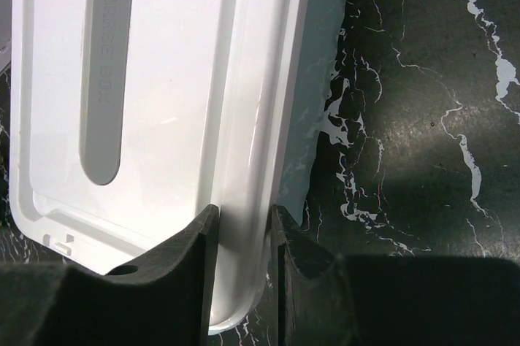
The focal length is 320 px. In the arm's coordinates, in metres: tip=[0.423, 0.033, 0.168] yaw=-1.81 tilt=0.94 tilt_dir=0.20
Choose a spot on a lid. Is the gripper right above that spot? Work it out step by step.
Lid: at (154, 76)
Spot straight below the gripper: (244, 211)
Gap right in the image ≈ -0.052 m
Gap up in the image ≈ 0.069 m
Image right, in the arm's axes = (cos(yaw), sin(yaw)) = (cos(-1.81), sin(-1.81)) = (-0.237, -0.972)
Image up, in the arm's axes = (-sin(yaw), cos(yaw)) = (0.972, -0.237)
Move = gap right · image right + gap up · image up = -0.052 · (-0.237, -0.972) + 0.069 · (0.972, -0.237) = (0.079, 0.034) m
New position = tip + move = (0.423, 0.033) + (0.079, 0.034) = (0.502, 0.067) m
Length of the move = √(0.079² + 0.034²) = 0.086 m
Lined up (within 0.02 m)? 0.086 ≥ 0.02, so no
